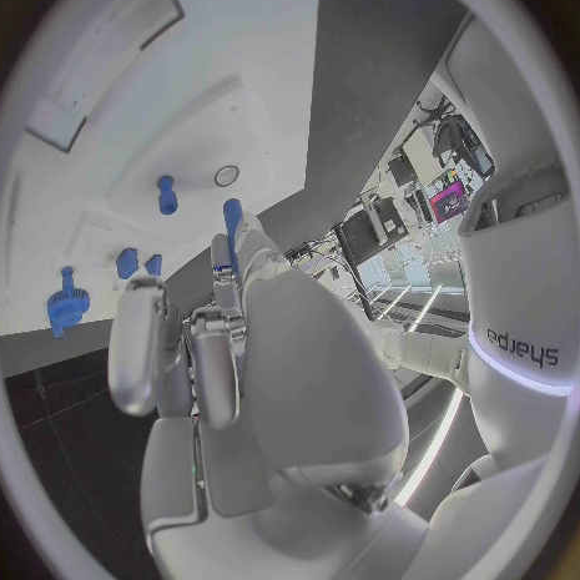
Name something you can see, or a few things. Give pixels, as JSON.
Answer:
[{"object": "gear", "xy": [61, 304]}]

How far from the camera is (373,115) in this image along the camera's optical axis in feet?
0.47

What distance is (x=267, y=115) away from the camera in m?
0.10

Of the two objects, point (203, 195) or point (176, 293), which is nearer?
point (203, 195)

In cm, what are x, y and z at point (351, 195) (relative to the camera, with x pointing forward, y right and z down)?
(36.3, 14.6, -18.1)

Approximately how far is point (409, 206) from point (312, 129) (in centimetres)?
320.3

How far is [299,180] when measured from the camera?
0.692 ft

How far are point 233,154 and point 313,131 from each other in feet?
0.27

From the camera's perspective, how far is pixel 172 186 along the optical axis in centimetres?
10.2

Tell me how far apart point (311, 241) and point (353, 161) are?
37.3cm

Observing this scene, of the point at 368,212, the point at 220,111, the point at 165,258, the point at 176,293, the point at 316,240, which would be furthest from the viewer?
the point at 368,212

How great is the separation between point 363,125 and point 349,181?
5.43 inches

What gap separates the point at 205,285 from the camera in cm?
40.7

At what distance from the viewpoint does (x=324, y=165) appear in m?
0.20

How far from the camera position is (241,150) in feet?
0.38

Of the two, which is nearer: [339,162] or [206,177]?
[206,177]

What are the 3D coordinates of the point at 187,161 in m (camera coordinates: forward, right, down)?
(0.094, -0.073, -0.074)

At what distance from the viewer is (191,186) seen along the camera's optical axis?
0.381 ft
